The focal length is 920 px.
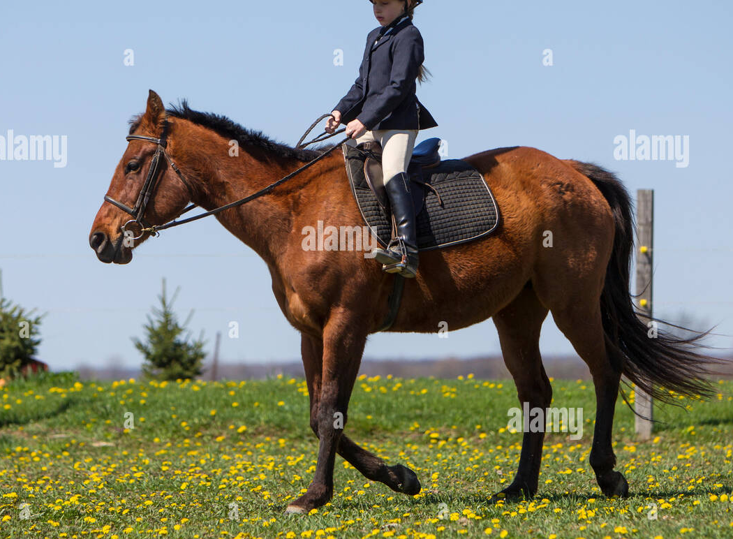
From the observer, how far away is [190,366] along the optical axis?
16.3 metres

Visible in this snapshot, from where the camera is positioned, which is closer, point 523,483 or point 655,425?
point 523,483

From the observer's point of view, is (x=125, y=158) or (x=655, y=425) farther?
(x=655, y=425)

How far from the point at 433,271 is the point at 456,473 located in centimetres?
279

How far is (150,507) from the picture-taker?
265 inches

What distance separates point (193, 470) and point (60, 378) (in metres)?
5.84

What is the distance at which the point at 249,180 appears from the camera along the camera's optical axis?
636cm

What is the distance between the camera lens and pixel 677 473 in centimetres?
799

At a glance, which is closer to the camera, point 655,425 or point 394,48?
point 394,48

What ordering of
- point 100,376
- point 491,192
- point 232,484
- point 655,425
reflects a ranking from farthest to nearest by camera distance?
point 100,376
point 655,425
point 232,484
point 491,192

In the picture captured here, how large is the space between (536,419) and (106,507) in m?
3.26

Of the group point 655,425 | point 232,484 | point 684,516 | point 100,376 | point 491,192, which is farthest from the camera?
point 100,376

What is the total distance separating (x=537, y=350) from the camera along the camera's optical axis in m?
7.06

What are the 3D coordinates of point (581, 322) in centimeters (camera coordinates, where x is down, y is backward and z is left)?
(38, -670, -156)

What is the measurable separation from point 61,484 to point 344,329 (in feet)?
12.1

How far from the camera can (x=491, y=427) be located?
11.4 m

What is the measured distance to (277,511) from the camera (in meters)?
6.33

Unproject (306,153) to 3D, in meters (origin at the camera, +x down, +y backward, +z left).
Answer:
(-0.83, -6.61, 0.44)

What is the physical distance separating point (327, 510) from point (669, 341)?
2988 millimetres

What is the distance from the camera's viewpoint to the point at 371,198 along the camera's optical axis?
6232 mm

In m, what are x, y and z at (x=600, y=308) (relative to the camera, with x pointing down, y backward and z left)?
(0.30, -7.09, -1.80)

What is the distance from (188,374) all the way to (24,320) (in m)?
2.99

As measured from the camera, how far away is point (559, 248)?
664 centimetres
